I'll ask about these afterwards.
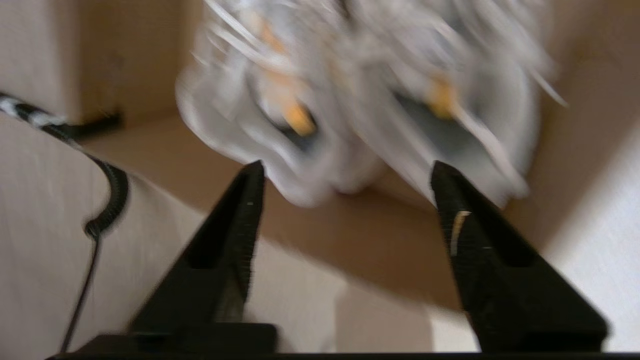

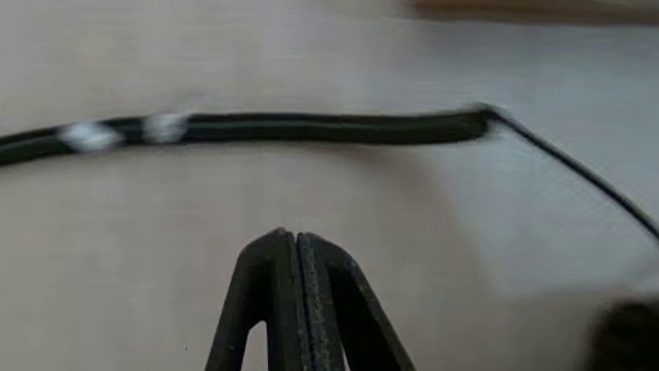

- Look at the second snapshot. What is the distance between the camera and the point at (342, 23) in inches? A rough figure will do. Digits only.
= 24
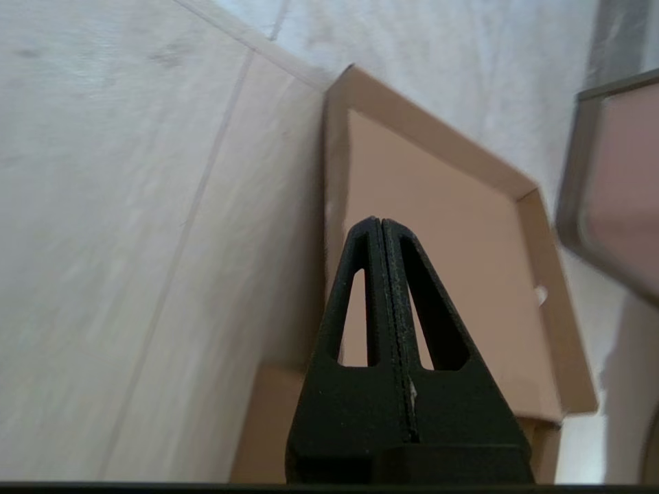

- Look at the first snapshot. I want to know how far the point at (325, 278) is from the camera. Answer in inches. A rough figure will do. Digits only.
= 16
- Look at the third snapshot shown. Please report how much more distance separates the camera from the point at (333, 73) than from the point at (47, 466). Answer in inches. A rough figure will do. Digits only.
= 5
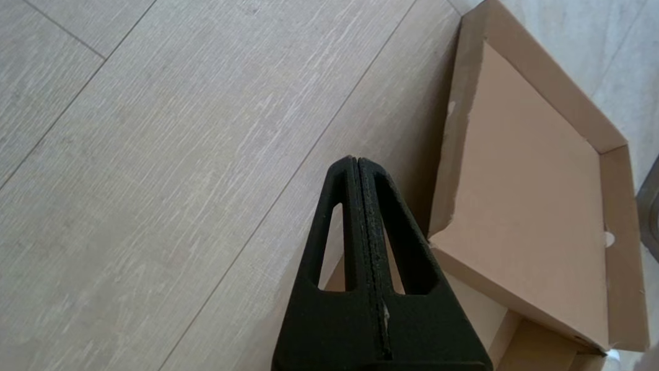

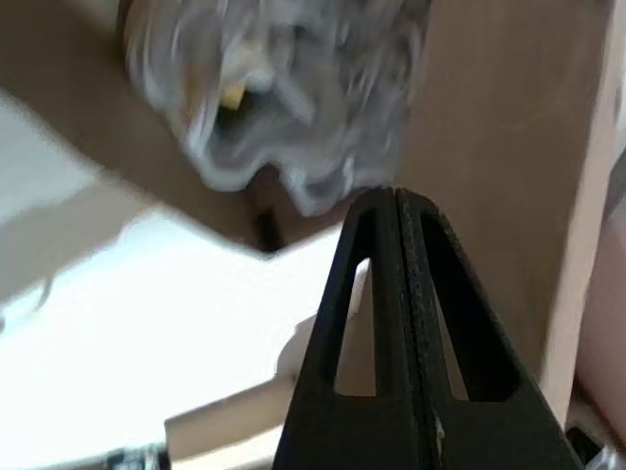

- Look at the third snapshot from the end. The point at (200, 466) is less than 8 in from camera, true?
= Nope.
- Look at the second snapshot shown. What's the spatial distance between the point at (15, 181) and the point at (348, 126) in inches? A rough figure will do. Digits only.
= 10
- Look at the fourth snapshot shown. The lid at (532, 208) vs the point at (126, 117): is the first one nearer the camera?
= Nope.
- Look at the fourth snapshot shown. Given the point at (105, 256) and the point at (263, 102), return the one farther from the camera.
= point at (263, 102)
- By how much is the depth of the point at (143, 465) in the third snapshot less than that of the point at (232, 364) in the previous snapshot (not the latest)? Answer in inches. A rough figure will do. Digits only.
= 2
